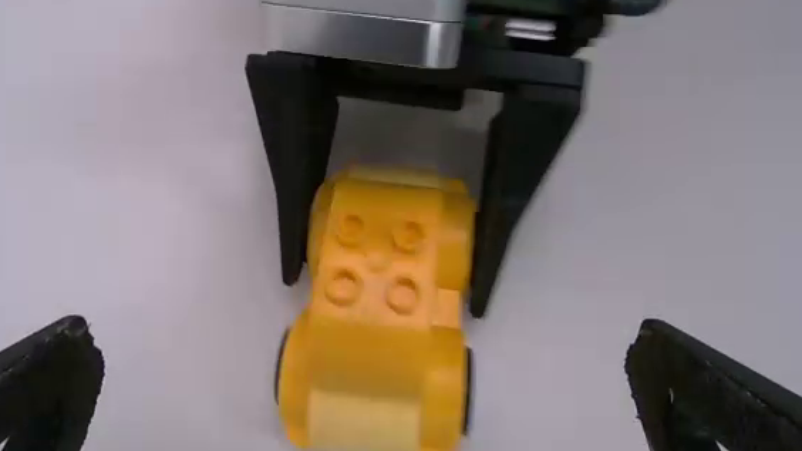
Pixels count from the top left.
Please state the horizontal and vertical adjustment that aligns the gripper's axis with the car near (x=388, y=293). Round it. Move 1 cm right and 4 cm down.
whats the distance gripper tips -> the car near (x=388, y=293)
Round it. About 7 cm straight-line.
